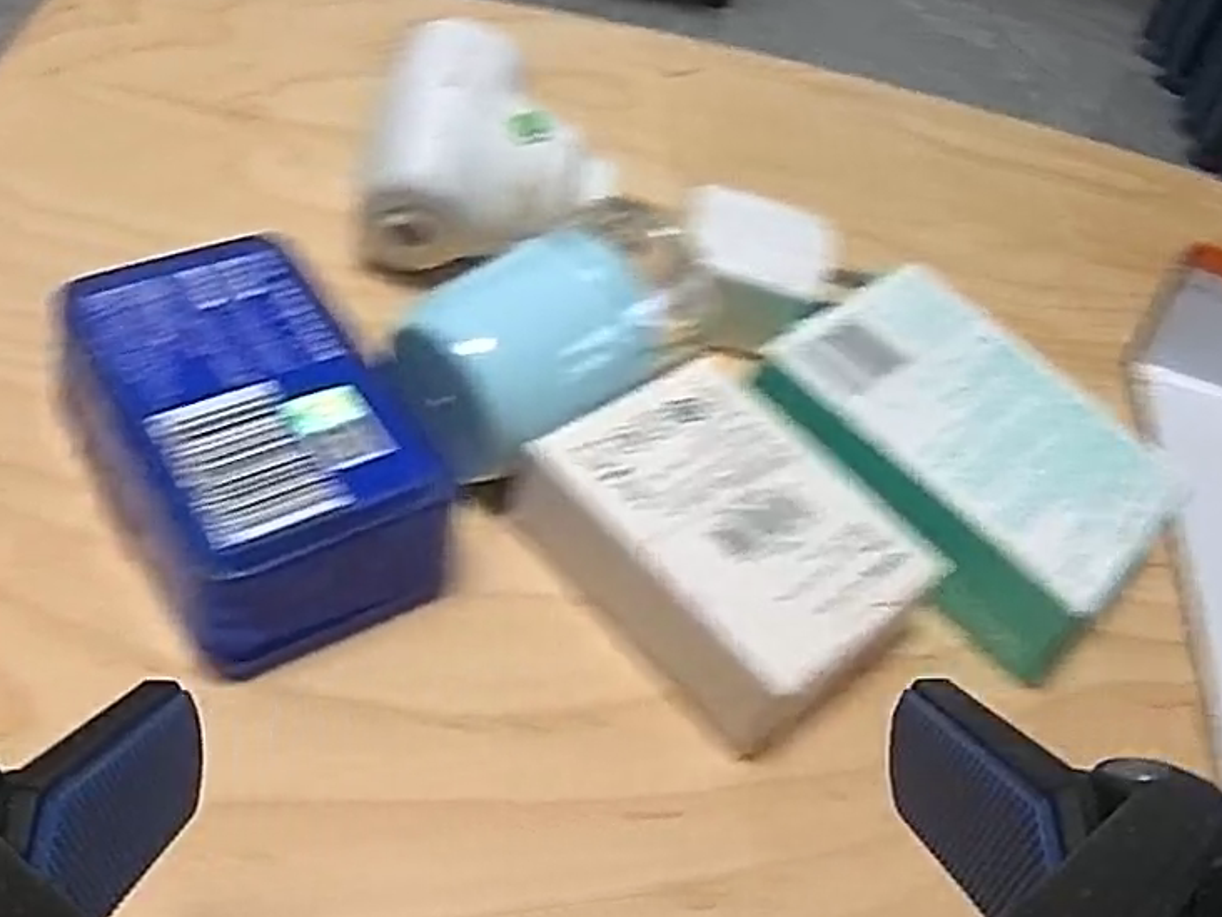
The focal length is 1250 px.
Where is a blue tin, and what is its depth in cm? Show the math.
Location: (249, 453)
Opposite edges: (117, 511), (380, 376)
Span in pixels = sqrt((380 - 117)^2 + (511 - 376)^2) = 296 px
Real span: about 5.6 cm
Distance from the camera = focal length * real span / span in pixels = 1250 * 5.6 / 296 = 23.6 cm
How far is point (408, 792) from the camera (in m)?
0.210
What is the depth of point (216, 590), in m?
0.204
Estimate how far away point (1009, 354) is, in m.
0.285
